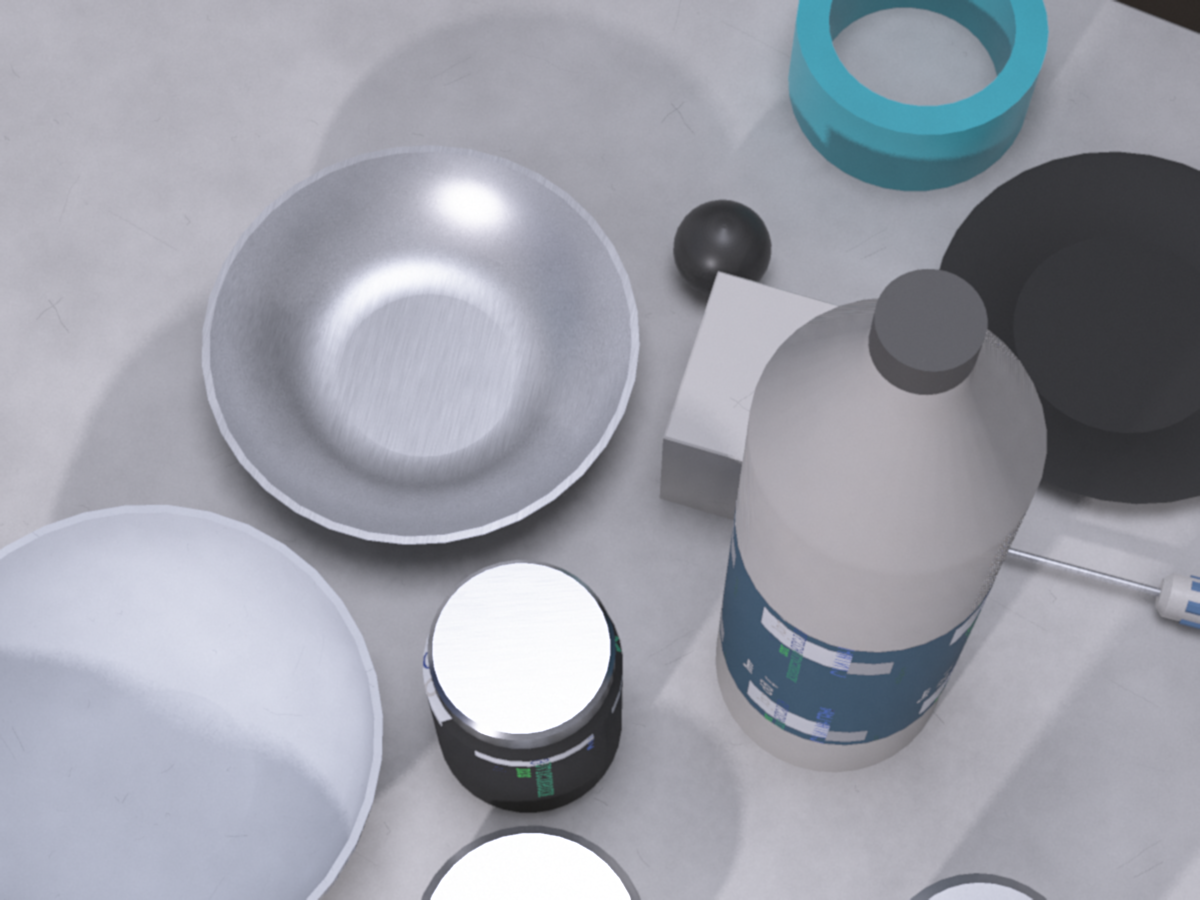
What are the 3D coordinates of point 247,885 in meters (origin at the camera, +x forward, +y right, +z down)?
(0.882, -0.130, 0.160)

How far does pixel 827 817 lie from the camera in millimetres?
902

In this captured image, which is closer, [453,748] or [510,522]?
[453,748]

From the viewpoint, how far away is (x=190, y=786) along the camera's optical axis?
0.903 metres

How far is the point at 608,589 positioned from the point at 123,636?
0.614 ft

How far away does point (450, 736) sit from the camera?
0.836m

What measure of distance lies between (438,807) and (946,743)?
0.637 ft

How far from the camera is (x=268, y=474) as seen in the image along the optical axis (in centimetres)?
91.7

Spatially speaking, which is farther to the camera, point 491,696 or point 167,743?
point 167,743

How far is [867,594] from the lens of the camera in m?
0.713

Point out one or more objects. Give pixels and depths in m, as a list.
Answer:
- jar [525,685]: 0.816 m

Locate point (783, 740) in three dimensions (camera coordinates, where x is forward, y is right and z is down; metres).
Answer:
(0.885, 0.068, 0.107)

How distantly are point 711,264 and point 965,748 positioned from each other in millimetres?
213

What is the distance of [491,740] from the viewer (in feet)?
2.680

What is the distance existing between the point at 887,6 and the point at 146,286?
1.104ft

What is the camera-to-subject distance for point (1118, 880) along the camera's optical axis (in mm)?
893

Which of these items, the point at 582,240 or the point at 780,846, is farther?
the point at 582,240

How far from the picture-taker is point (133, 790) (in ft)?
2.960
